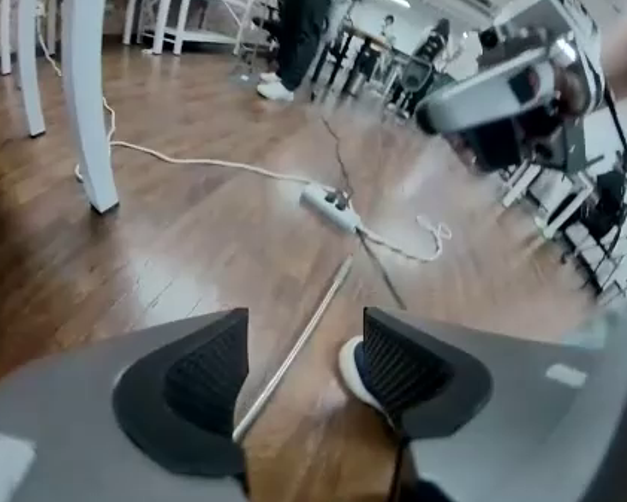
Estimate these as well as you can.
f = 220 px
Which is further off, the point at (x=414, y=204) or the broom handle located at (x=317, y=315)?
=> The point at (x=414, y=204) is deeper.
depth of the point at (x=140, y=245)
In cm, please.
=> It's about 38.2 centimetres away.
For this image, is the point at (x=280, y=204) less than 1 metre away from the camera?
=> Yes.
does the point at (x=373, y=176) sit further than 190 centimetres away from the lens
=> No.
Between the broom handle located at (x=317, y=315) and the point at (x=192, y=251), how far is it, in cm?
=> About 28.6 centimetres.
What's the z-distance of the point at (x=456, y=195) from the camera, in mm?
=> Around 1261 millimetres.
